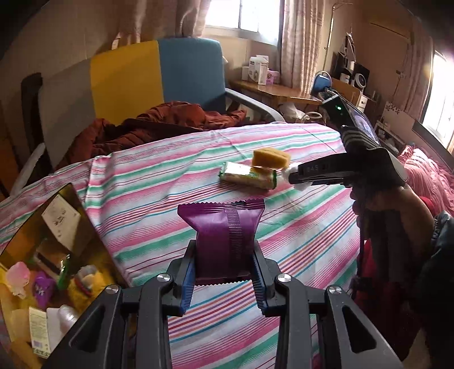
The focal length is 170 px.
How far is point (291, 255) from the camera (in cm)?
22.5
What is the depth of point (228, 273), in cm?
10.7
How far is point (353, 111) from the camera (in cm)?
14.4
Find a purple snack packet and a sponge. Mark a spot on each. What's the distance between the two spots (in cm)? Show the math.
Purple snack packet: at (223, 235), depth ≈ 10.7 cm
Sponge: at (270, 157), depth ≈ 31.7 cm
Difference across the image ≈ 13.5 cm
Depth difference = 31.7 - 10.7 = 21.0 cm
Total distance = √(difference across the image² + depth difference²) = √(13.5² + 21.0²) = 25.0 cm
